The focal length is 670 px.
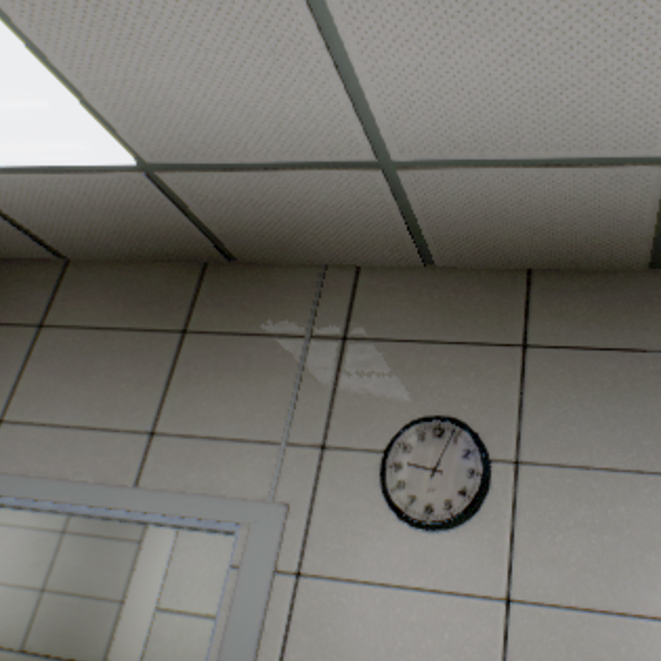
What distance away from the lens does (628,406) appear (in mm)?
2547

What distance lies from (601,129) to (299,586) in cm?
202

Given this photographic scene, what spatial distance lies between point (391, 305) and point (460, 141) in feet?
3.45

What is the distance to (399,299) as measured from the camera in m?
3.08

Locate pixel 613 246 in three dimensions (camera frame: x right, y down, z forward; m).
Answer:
(1.17, -0.34, 2.59)

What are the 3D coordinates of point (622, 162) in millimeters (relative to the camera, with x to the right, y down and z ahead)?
(992, -570, 2106)

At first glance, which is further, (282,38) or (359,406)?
(359,406)

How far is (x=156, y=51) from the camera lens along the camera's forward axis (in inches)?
82.8

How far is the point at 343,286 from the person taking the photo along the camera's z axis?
3.21 metres

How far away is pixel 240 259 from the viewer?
135 inches

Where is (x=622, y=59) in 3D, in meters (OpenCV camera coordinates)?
(0.80, -0.75, 1.68)

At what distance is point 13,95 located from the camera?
2.50m

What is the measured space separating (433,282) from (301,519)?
1148mm

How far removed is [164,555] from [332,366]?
412 cm

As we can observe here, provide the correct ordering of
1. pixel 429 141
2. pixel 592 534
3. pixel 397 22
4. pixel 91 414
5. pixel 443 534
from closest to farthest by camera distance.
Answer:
pixel 397 22 < pixel 429 141 < pixel 592 534 < pixel 443 534 < pixel 91 414

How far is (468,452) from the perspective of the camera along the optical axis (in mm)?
2649

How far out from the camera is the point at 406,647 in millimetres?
2529

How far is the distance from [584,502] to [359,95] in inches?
66.5

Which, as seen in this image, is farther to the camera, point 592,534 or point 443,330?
point 443,330

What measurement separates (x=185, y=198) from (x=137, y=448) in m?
1.13

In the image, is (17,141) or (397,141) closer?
(397,141)

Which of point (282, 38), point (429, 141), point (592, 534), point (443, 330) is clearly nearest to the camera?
point (282, 38)

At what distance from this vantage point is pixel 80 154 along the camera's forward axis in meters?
2.78
